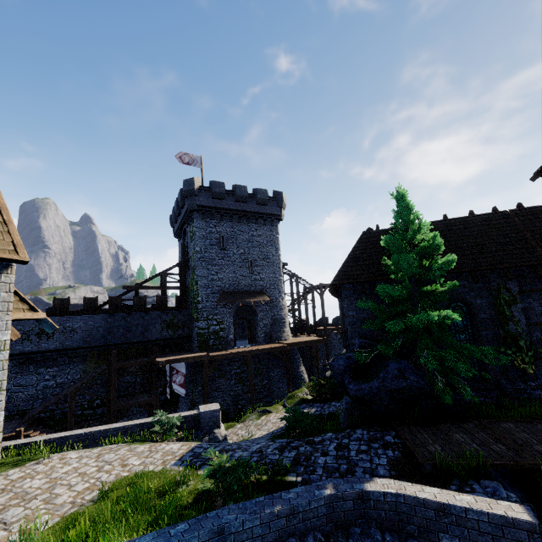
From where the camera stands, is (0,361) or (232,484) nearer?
(0,361)

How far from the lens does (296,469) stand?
7863 mm

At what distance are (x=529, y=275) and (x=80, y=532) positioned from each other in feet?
60.5

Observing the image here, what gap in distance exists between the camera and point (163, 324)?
26125 mm

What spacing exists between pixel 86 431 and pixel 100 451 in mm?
2954

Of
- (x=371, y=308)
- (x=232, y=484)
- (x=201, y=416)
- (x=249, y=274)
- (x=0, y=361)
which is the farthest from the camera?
(x=249, y=274)

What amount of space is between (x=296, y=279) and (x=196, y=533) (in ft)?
107

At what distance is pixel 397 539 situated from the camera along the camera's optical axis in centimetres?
550

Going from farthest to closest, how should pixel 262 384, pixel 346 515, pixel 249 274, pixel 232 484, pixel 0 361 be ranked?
1. pixel 249 274
2. pixel 262 384
3. pixel 232 484
4. pixel 346 515
5. pixel 0 361

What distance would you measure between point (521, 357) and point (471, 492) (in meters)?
8.63

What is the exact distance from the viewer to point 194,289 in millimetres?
26719

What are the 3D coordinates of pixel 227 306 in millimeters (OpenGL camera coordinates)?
(-4406, -3550, -27375)

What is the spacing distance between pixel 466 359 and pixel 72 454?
1513 cm

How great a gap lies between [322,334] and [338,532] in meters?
31.3

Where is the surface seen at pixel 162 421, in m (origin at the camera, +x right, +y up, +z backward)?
(-4.66, -6.43, -11.59)

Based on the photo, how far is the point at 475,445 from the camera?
27.5 feet

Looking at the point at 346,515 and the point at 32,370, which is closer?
the point at 346,515

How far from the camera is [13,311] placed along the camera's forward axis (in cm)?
578

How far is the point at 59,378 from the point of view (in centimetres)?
2178

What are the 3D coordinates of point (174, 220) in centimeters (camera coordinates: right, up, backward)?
(-1218, 633, -3403)

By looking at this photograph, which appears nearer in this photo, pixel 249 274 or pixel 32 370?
pixel 32 370

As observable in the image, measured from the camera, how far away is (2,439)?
15.8 metres

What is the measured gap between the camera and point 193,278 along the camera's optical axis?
89.0 ft
